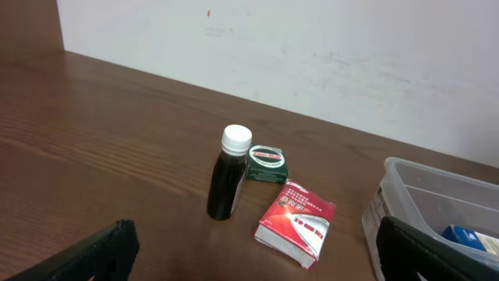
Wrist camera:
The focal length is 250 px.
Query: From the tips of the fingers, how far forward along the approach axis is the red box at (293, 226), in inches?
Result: 5 in along the approach axis.
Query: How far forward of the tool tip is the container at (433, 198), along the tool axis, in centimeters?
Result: Roughly 19 cm ahead of the tips.
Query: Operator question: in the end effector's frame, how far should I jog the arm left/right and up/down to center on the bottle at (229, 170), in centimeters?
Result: Move the gripper 2 cm left and 7 cm down.
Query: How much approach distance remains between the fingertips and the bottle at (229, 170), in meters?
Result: Still 0.15 m.
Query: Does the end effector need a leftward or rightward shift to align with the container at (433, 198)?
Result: For the container at (433, 198), it's right.
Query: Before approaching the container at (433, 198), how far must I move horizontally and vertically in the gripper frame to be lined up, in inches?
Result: Move 9 in right and 5 in down.
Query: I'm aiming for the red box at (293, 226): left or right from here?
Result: Looks like right.
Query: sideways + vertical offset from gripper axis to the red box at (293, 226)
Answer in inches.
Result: Shift 2 in right and 5 in down.
